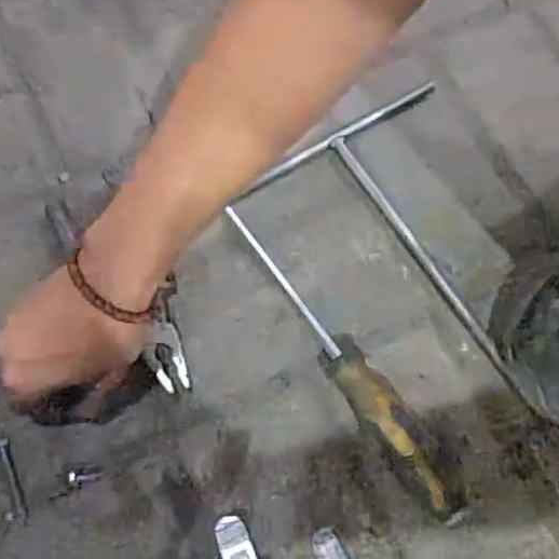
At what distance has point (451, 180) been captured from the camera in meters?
0.571

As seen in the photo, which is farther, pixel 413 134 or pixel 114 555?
pixel 413 134

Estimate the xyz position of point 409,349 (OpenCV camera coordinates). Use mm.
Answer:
(95, 51, 517)

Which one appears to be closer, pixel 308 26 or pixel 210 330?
pixel 308 26

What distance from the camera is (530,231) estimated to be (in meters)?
0.556

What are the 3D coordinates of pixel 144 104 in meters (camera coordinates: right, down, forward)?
(-0.113, -0.146, 0.576)

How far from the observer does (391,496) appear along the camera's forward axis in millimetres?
475

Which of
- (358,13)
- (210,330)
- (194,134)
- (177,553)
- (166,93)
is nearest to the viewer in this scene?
(358,13)

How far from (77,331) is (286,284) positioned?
0.172 meters

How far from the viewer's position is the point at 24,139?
570mm

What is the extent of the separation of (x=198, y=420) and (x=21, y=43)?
364mm

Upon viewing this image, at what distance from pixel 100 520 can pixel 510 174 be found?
40.8 centimetres

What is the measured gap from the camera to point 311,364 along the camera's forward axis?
19.71 inches

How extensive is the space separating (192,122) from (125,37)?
0.293 metres

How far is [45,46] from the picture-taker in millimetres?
600

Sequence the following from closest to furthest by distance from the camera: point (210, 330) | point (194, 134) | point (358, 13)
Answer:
point (358, 13) → point (194, 134) → point (210, 330)

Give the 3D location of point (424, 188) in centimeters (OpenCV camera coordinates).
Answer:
(11.7, -7.4, 56.7)

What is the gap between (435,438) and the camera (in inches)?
19.41

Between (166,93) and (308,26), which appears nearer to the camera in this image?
(308,26)

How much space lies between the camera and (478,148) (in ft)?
1.906

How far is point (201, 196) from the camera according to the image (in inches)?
14.86

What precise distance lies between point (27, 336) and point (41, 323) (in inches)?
0.44

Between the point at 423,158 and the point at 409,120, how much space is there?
0.034 meters
